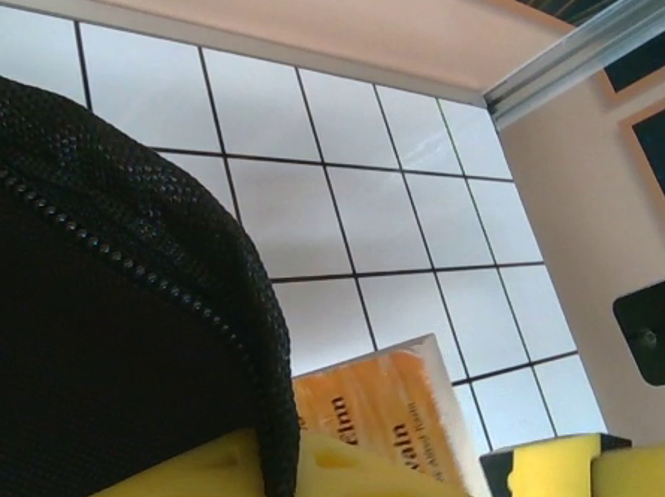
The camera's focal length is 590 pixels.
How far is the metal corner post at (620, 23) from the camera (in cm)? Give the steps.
True size ≈ 5.5 cm
Opposite edges: (609, 6), (637, 47)
Size in pixels = √((637 - 609)² + (47 - 6)²) = 50 px
Distance from the camera = focal length × true size / size in pixels = 590 × 5.5 / 50 = 64.9 cm
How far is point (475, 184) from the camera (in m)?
0.63
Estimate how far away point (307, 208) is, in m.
0.47
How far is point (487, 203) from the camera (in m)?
0.63
